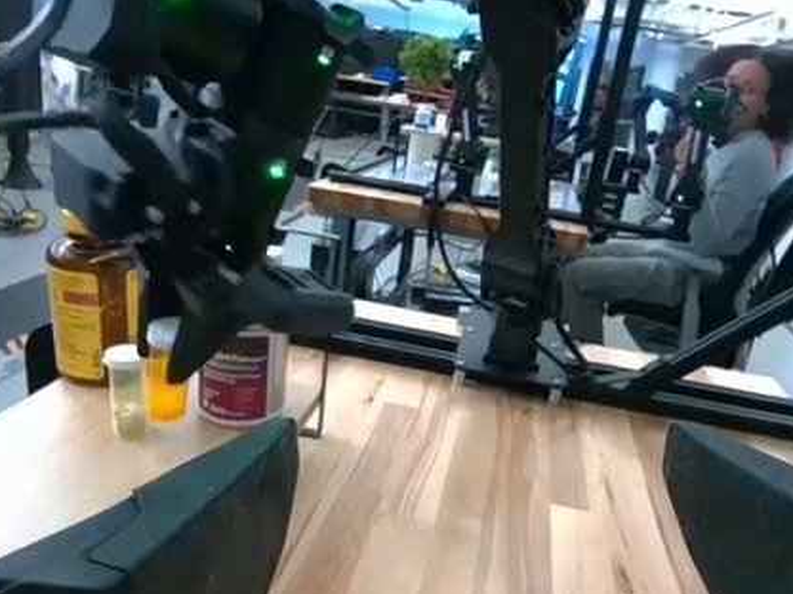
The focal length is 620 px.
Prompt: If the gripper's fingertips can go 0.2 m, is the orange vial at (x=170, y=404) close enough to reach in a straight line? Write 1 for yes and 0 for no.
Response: 0

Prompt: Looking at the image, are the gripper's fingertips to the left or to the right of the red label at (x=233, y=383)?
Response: right

